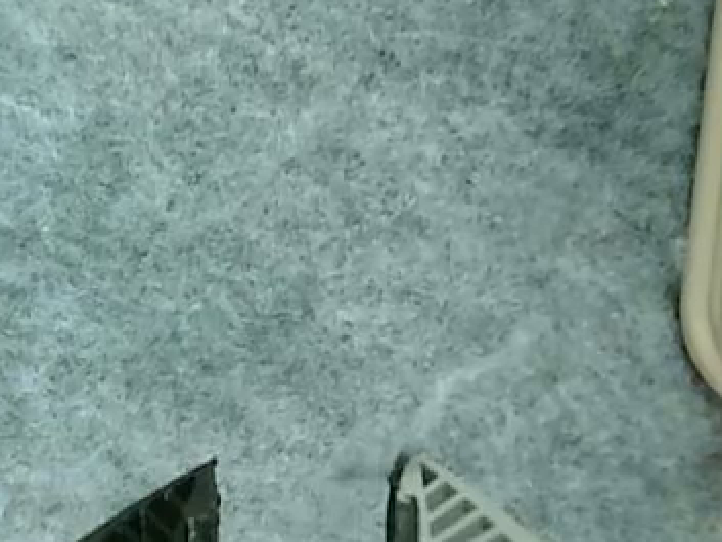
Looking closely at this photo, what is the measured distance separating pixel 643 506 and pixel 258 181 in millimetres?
82

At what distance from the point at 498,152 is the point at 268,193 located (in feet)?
0.123

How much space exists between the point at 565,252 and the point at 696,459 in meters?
0.040

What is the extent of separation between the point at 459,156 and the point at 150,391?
6.3 cm

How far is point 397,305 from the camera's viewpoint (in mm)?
151

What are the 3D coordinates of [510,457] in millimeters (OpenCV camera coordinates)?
(24, 30, 152)

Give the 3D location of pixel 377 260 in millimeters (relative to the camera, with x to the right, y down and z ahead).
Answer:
(3, -2, 151)

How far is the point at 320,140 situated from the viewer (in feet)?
0.499

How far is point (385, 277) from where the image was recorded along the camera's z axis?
0.497ft

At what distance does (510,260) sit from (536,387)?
21 millimetres

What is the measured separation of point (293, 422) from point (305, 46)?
61mm

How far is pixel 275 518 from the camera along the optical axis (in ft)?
0.483

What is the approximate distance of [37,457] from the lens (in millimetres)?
146

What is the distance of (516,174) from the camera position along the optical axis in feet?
0.506

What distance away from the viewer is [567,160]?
155 mm

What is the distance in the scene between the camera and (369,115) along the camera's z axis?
153 mm

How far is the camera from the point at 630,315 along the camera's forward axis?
0.154 m

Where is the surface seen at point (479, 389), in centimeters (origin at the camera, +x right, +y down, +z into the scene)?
(1.9, 1.9, 15.2)
